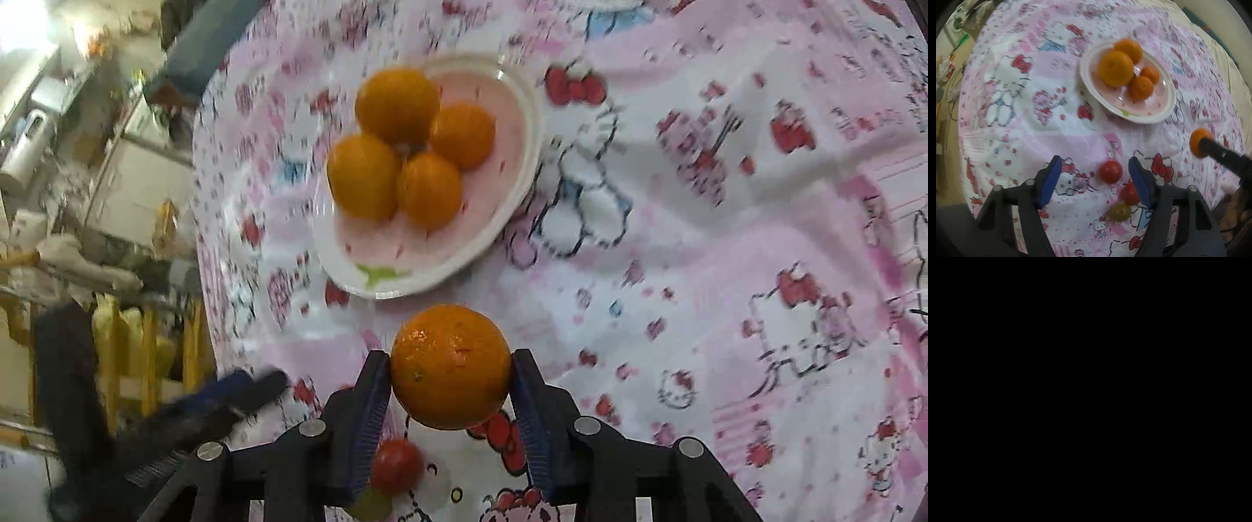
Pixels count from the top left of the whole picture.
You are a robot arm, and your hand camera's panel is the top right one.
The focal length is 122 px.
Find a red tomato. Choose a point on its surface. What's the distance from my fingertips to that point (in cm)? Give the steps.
Where the fingertips would meet: pixel (1094, 158), depth ~ 13.1 cm
Red tomato: pixel (1111, 171), depth ~ 15.1 cm
Forward = object depth - fingertip depth = 15.1 - 13.1 = 2.0 cm
Right of the fingertips ~ 2.1 cm
Down from the fingertips ~ 2.3 cm
Distance = sqrt(forward**2 + right**2 + down**2) = sqrt(2.0**2 + 2.1**2 + 2.3**2) = 3.7 cm
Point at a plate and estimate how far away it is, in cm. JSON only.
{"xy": [1153, 116], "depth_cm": 18.9}
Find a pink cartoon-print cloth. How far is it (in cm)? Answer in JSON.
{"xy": [1034, 128], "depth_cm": 15.3}
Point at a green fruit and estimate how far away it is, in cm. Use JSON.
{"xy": [1119, 211], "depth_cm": 13.0}
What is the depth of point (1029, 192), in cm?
6.2
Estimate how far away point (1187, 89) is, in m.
0.243
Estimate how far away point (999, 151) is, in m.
0.124
